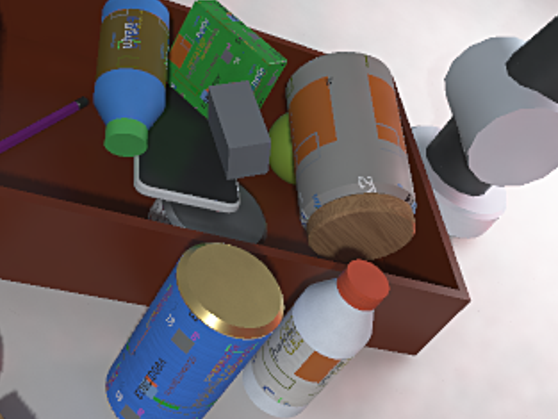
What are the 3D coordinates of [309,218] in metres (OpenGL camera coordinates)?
(0.021, -0.006, -0.654)

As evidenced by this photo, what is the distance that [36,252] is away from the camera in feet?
1.887

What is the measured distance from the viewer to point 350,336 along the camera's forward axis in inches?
22.36

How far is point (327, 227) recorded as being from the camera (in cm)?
64.1

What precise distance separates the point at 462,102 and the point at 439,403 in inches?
10.69

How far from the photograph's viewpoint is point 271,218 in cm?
75.4

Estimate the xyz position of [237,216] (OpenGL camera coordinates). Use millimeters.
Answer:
(-30, -5, -680)

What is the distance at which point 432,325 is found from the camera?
70.1 centimetres

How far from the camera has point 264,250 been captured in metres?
0.612

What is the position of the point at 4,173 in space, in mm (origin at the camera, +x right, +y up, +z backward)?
(-193, 25, -647)

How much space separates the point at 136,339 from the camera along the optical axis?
1.752 feet

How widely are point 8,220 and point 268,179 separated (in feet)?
0.928

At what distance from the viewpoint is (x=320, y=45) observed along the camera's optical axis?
3.237ft

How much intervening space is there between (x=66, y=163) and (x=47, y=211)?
14.0 cm

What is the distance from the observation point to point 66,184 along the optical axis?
0.669 metres
